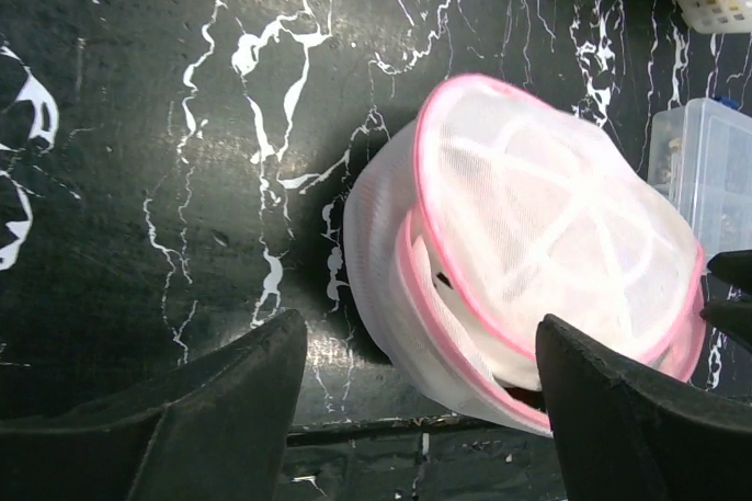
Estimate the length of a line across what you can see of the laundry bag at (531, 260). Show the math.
Real size ~ 15.5 cm
Edge pixels: (405, 377), (632, 168)
Size in the image = sqrt((632 - 405)**2 + (377 - 168)**2) = 309 px
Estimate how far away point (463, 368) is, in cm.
18.4
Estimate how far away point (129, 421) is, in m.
0.066
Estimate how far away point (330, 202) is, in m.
0.255
